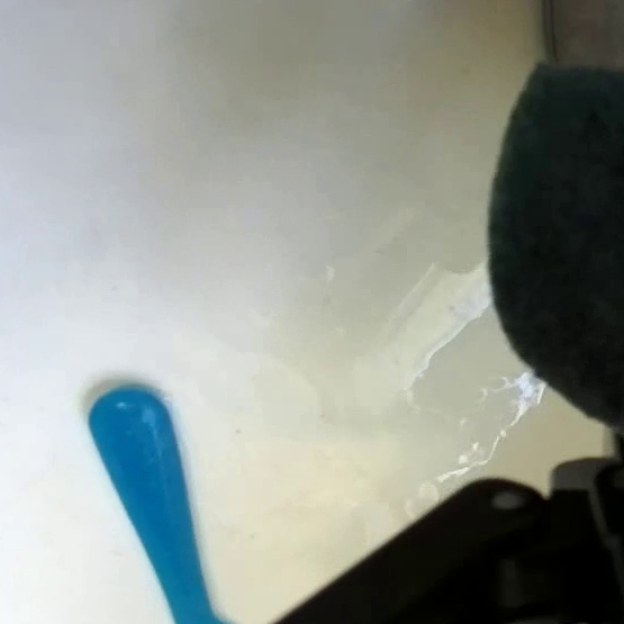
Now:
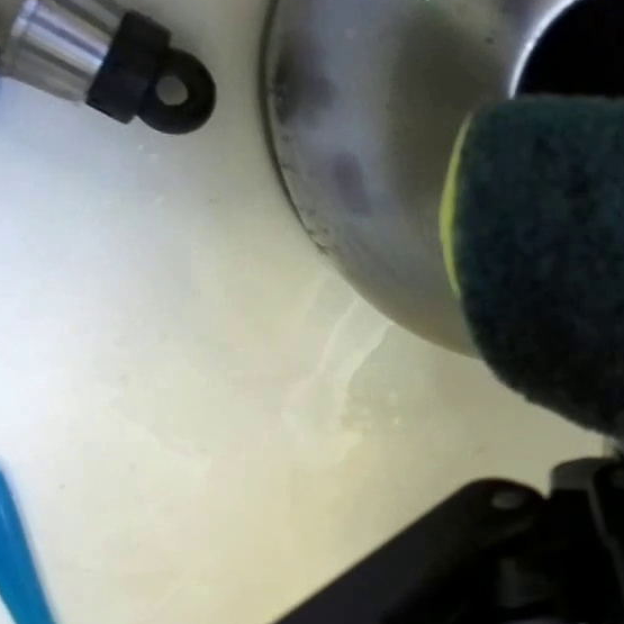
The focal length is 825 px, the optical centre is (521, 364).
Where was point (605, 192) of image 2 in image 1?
moved
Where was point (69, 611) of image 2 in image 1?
[225, 582]
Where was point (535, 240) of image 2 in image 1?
moved
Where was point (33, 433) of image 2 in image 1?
[207, 361]
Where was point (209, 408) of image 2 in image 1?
[420, 348]
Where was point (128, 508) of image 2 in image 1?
[309, 465]
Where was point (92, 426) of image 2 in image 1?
[279, 359]
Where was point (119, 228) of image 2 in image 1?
[345, 99]
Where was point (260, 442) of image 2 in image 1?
[473, 396]
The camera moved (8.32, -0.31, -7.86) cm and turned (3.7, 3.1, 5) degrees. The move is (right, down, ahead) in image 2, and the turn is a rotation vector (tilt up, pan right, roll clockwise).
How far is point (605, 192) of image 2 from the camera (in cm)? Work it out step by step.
Same point in image 1: it moved, so can't triangulate
Depth ≈ 13.0 cm
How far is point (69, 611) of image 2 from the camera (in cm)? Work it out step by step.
Same point in image 1: (225, 582)
Lens distortion: small
Without the rotation = (225, 582) rotated by (-3.7, -3.1, -5) degrees = (190, 674)
Shift in x = 190 - 69 = 121 px
Pixels from centre = 190 - 521 = -331 px
Depth = (focal length * move right - pixels from centre * move ahead) / shift = (825 * 8.32 - (-331) * (-7.86)) / 121 = (6864 - 2601.66) / 121 = 4262.34 / 121 = 35.2 cm
